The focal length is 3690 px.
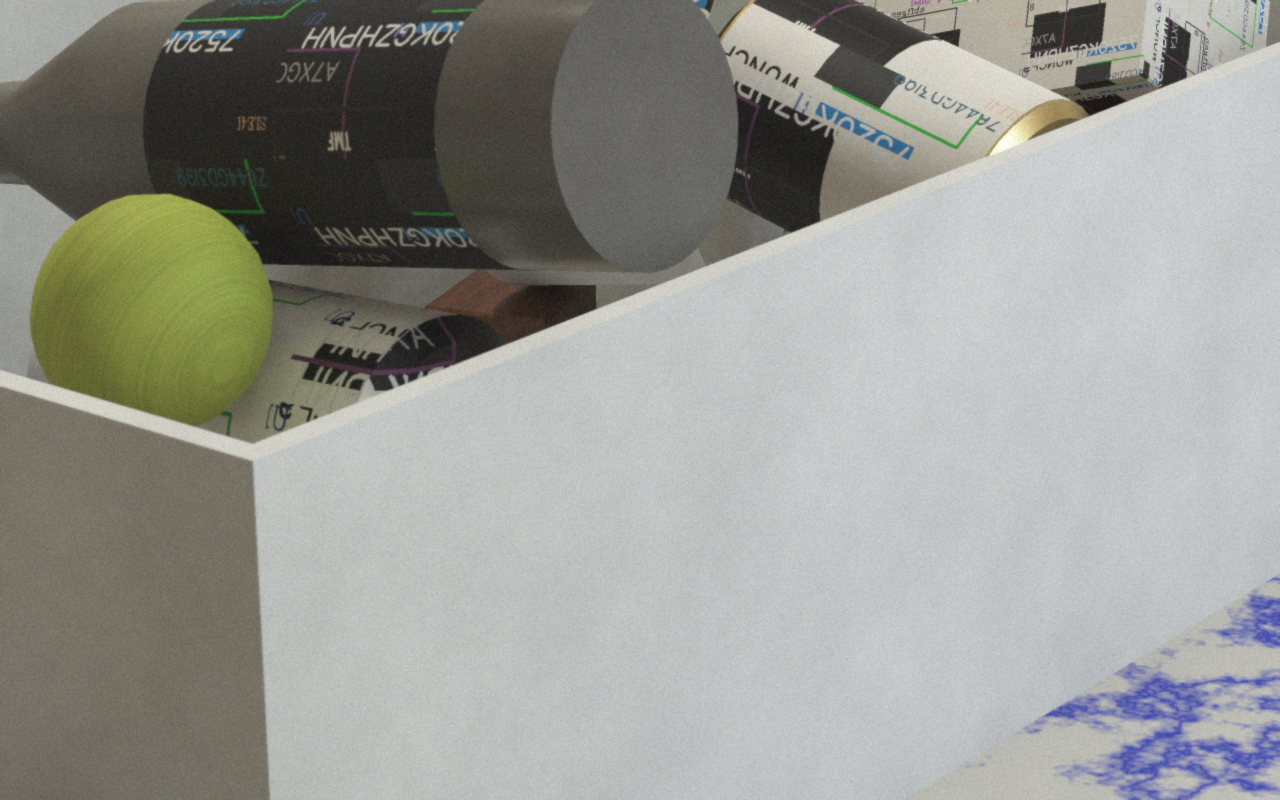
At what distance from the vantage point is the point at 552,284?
4.145 ft

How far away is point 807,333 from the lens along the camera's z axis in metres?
0.922

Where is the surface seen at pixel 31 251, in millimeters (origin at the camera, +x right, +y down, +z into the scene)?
(-206, -50, 1246)

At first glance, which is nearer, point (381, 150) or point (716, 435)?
point (716, 435)

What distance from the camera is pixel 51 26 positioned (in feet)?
4.044

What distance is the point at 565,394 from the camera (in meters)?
0.850

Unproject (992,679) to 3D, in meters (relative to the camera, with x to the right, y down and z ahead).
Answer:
(0.098, 0.078, 1.027)

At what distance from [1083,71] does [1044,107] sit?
0.219 ft

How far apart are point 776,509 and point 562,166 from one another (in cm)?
10.2

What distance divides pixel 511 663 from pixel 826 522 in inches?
4.86

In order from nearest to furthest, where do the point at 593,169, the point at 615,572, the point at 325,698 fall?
1. the point at 325,698
2. the point at 615,572
3. the point at 593,169

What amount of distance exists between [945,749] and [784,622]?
0.097 metres

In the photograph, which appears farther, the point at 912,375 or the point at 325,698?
the point at 912,375

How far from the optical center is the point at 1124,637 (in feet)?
3.550

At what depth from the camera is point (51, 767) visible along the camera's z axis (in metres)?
0.844

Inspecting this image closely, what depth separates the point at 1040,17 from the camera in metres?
1.173

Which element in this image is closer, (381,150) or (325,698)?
(325,698)

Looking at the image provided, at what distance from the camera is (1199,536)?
3.627 ft

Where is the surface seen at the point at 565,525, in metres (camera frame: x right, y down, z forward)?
(-0.017, 0.029, 0.860)

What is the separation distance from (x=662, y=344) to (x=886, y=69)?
10.16 inches

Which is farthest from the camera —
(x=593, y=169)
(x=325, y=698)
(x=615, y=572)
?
(x=593, y=169)

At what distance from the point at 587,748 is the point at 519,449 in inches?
3.38

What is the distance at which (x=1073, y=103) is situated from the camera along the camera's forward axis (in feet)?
3.627
